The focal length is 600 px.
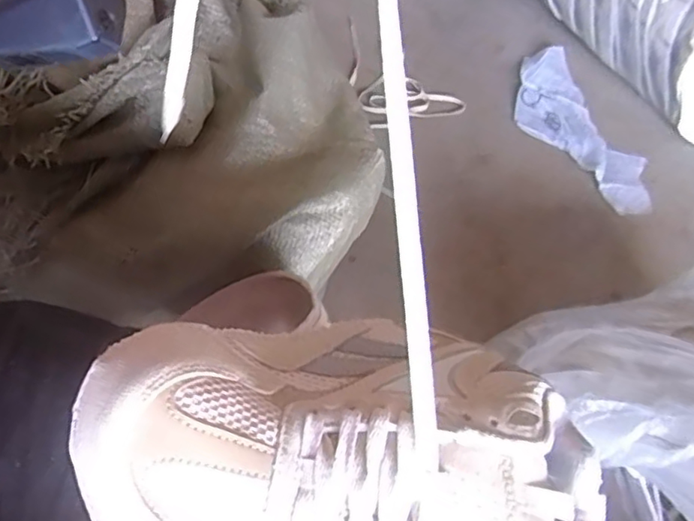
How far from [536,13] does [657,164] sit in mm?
323

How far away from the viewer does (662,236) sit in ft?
2.800

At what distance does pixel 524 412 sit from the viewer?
0.269 metres

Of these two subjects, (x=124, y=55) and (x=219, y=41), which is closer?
(x=124, y=55)

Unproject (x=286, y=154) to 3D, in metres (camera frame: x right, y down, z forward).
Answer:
(-0.061, -0.105, 0.593)

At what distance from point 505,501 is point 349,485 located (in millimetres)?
65

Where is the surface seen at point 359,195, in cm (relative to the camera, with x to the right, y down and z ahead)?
(1.1, -6.1, 56.6)

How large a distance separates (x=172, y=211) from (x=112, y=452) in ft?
1.187

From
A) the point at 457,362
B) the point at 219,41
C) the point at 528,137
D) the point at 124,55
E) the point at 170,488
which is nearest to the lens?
the point at 170,488

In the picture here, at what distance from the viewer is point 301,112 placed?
61.7cm

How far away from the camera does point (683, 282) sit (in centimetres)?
69.9

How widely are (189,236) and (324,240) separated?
0.126m

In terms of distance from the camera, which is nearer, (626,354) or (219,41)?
(626,354)

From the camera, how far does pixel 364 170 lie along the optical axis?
57.1 cm

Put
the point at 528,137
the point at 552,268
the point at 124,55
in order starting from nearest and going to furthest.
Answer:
the point at 124,55 < the point at 552,268 < the point at 528,137

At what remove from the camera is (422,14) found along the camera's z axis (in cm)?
103.9

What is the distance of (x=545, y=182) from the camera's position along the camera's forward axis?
86.9 centimetres

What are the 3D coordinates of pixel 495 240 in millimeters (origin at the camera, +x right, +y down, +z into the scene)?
(200, -27, 844)

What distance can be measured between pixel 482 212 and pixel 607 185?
0.528 feet

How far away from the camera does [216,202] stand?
54.5cm

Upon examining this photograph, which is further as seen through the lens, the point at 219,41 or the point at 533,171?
the point at 533,171

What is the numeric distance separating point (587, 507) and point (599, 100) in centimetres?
81.5

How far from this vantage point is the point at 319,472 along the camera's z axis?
0.234 metres
